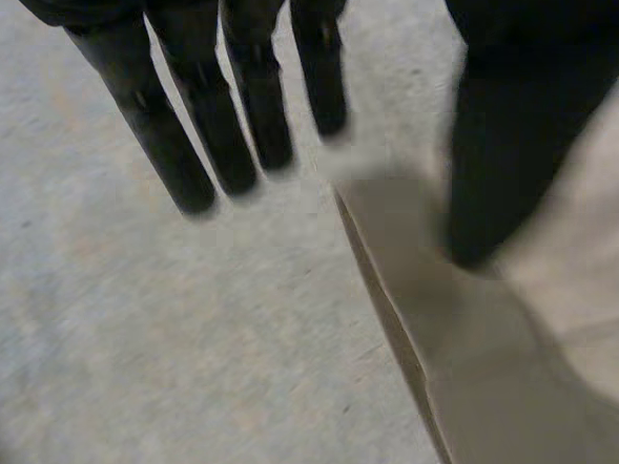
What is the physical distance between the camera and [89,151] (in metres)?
0.517

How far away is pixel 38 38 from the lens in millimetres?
543

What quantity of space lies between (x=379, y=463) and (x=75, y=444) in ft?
1.115

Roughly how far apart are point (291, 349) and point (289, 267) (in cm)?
9.5

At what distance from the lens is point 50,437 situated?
460mm

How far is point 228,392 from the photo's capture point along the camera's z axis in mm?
469

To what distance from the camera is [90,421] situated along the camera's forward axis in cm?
46.3

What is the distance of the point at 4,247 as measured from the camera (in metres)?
0.497

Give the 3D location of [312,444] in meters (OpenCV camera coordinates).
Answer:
(0.004, 0.239, 0.460)

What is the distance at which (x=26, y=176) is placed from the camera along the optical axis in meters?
0.512

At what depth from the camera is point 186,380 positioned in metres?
0.470

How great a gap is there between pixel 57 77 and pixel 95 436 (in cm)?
44.3

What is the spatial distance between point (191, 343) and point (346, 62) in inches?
15.82

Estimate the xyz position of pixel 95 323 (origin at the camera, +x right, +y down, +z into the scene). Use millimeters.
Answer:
(-249, 107, 481)

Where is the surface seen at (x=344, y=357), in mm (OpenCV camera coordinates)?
(40, 146, 477)

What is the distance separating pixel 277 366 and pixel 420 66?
0.422m

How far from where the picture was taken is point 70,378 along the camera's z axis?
0.471m

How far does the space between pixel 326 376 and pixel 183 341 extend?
0.170 meters
